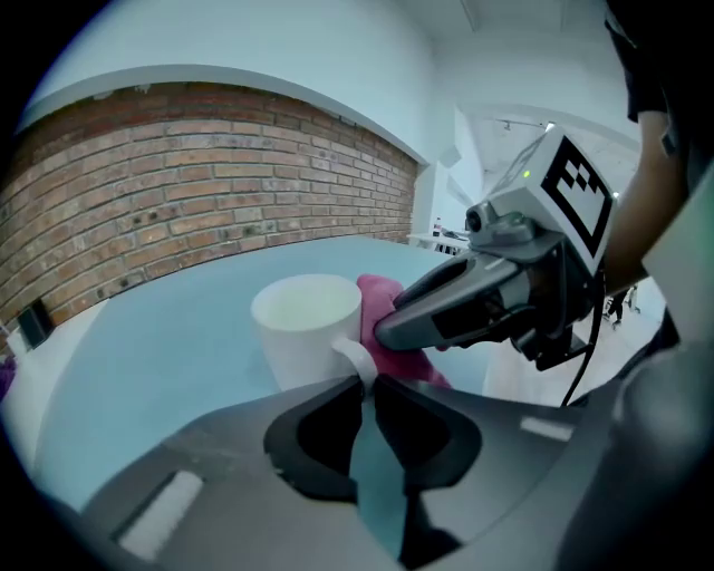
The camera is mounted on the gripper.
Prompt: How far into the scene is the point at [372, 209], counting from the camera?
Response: 106.6 centimeters

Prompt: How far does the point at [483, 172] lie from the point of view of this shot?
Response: 342.8 centimeters

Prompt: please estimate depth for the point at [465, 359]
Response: 18.2 centimeters

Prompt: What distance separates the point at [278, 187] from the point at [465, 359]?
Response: 80.9 centimeters

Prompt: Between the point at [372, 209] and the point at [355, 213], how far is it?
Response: 16.8 centimeters

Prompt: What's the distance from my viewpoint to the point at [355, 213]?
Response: 96.9 centimeters

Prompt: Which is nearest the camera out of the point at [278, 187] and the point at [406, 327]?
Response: the point at [406, 327]

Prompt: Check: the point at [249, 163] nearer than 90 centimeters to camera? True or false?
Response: true

